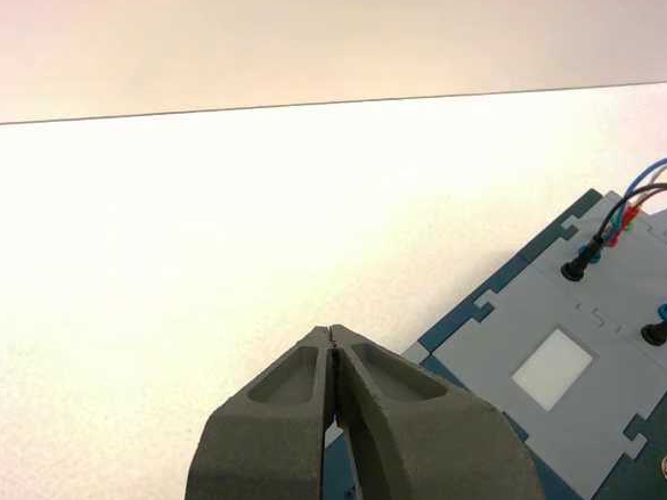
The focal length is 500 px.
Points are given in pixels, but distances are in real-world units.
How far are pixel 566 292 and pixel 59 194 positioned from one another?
0.34 meters

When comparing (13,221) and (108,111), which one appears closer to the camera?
(13,221)

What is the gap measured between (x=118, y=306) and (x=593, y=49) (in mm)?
530

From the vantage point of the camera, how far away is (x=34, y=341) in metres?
0.27

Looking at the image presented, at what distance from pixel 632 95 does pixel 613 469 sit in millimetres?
443

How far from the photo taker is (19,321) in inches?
10.78

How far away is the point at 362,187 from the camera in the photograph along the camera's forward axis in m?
0.39

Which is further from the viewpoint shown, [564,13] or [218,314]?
[564,13]

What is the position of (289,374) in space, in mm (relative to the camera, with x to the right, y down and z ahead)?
(-9, 26, 101)

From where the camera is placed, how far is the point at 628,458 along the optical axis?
0.26 metres

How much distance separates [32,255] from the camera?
0.30 m

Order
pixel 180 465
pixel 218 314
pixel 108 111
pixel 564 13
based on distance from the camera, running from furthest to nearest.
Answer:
pixel 564 13, pixel 108 111, pixel 218 314, pixel 180 465

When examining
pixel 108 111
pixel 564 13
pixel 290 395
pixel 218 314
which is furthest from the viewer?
pixel 564 13

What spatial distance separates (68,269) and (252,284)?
0.383 ft

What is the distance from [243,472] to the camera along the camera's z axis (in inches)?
2.72

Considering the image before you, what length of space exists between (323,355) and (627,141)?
0.49 meters

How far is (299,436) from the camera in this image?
3.00 inches

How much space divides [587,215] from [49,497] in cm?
36.9

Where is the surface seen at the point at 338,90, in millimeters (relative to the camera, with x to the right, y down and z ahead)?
(3, -148, 464)

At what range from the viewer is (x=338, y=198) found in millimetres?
380

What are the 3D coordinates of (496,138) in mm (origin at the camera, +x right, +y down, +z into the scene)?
(150, -103, 471)

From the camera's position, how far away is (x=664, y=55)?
583 mm

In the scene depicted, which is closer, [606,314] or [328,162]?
[606,314]
